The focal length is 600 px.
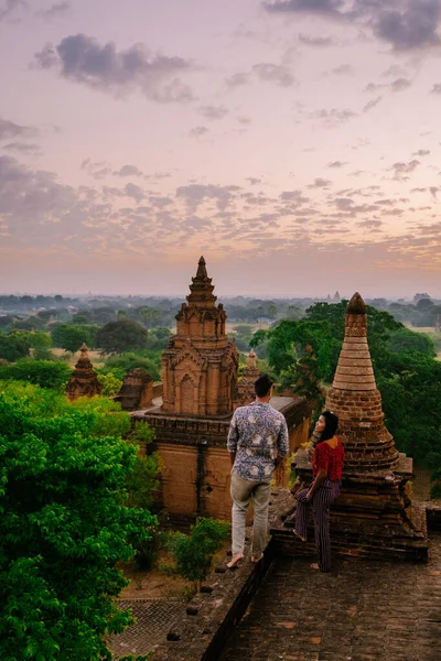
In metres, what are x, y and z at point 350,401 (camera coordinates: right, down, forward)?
(2.27, 1.24, 10.53)

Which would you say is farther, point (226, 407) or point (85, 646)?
point (226, 407)

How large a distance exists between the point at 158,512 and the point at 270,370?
128 ft

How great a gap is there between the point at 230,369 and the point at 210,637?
2400 centimetres

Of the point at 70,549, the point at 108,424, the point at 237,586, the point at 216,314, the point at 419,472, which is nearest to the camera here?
the point at 237,586

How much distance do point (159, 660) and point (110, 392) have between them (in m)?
37.9

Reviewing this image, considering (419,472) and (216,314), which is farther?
(419,472)

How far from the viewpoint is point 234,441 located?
859cm

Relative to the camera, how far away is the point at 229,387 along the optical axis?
101 ft

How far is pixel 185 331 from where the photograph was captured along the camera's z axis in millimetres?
32094

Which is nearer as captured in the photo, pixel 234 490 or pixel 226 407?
pixel 234 490

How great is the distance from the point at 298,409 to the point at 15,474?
27232 mm

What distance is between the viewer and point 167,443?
2959 centimetres

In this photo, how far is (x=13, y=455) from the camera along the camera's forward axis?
10133 mm

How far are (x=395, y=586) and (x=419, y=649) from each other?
1.64m

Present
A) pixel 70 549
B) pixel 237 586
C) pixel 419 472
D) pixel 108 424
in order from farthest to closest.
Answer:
1. pixel 419 472
2. pixel 108 424
3. pixel 70 549
4. pixel 237 586

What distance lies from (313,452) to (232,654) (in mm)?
3348

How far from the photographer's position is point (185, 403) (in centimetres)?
3070

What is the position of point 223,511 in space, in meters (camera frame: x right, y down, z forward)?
(0.13, 8.68, 28.83)

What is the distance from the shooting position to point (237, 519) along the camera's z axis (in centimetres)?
877

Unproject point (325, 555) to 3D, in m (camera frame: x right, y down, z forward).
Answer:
(1.62, 3.48, 9.29)

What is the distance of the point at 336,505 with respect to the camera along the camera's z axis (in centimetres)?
1004

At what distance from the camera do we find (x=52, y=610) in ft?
30.8
